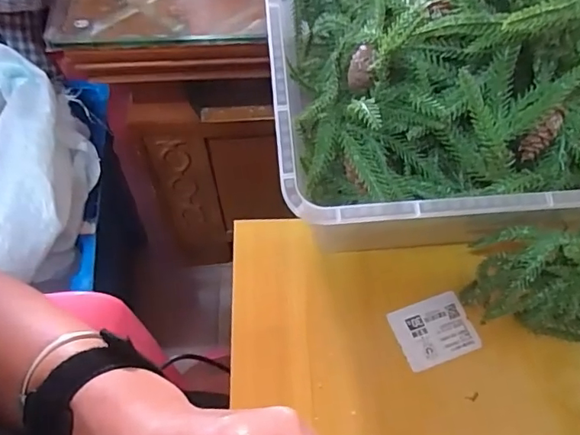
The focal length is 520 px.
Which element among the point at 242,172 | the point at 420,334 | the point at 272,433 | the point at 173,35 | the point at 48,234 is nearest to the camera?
the point at 272,433

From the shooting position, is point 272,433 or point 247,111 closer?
point 272,433

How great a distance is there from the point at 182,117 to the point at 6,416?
17.20 inches

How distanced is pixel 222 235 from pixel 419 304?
1.634 ft

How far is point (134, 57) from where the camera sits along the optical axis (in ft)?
1.740

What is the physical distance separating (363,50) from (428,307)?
0.646 feet

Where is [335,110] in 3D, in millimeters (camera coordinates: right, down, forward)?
(31, -73, 357)

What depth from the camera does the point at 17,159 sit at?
611 mm

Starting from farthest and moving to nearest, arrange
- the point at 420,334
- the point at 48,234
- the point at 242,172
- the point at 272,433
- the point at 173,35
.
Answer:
the point at 242,172 → the point at 48,234 → the point at 173,35 → the point at 420,334 → the point at 272,433

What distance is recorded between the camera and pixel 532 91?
309 mm

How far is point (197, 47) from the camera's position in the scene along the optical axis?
522 millimetres

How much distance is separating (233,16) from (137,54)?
10.1cm

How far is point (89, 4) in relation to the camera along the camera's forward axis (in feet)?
1.772

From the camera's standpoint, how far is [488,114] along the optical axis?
31.1cm

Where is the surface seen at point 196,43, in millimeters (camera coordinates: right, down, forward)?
(-90, -168, 516)

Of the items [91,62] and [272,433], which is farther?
[91,62]

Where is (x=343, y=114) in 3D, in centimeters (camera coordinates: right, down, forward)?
(3.7, -7.0, 35.8)

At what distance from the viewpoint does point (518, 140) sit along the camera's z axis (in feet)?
1.019

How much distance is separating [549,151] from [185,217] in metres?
0.597

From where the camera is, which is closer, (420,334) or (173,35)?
(420,334)

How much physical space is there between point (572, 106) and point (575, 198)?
0.064 metres

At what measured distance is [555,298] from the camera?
0.346 meters

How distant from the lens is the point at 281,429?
166 mm
